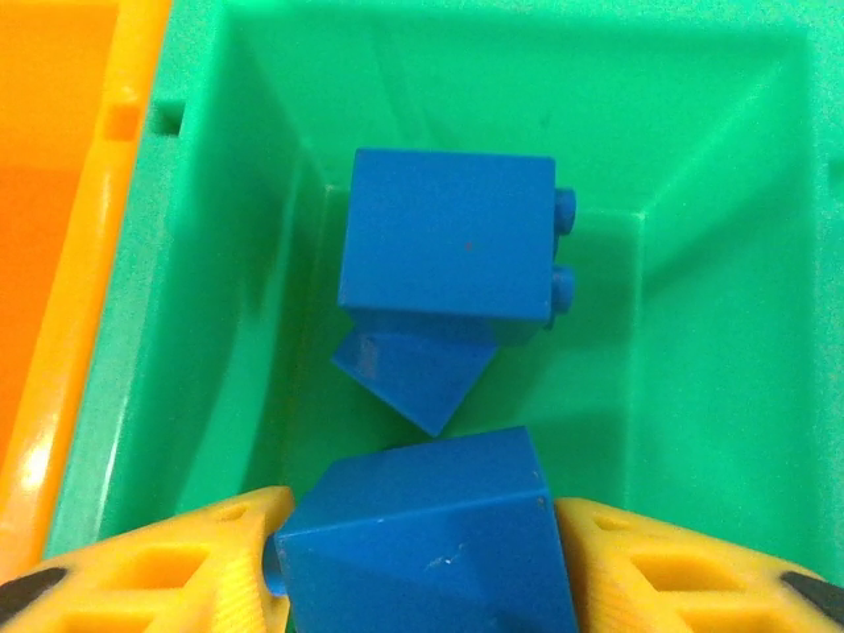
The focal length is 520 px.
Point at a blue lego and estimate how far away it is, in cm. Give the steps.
Pixel: (426, 537)
Edge pixels: (282, 575), (557, 528)
Apparent span = √((557 - 282)² + (575 - 528)²) = 279 px
Real span ≈ 3.8 cm
Distance = focal length × real span / apparent span = 520 × 3.8 / 279 = 7.1 cm
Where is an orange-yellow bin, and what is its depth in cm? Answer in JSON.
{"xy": [77, 135], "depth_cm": 16.9}
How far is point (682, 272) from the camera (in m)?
0.130
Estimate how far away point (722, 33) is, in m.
0.090
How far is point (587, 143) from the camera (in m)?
0.124
